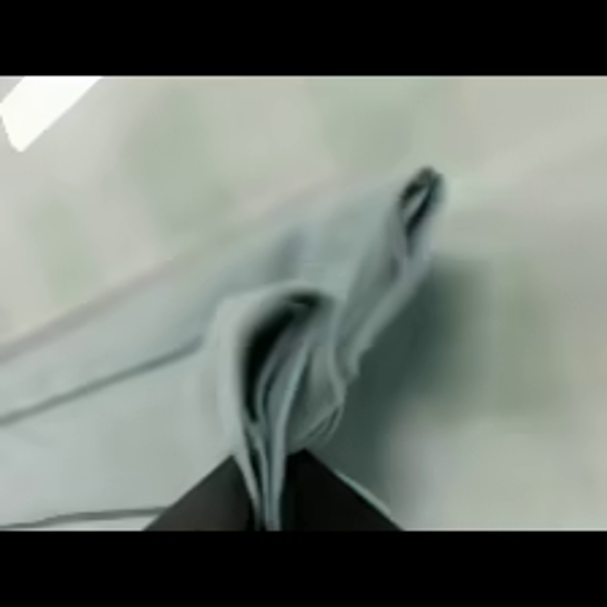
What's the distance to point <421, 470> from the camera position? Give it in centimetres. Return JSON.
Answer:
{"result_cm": 17.5}
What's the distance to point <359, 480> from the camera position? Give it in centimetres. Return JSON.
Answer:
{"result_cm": 18.7}
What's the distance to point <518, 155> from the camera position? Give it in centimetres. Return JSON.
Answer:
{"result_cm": 14.1}
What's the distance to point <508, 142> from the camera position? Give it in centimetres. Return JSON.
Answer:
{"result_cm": 14.2}
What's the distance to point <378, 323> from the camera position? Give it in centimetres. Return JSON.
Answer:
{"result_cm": 17.1}
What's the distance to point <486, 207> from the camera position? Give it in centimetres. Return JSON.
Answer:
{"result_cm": 14.8}
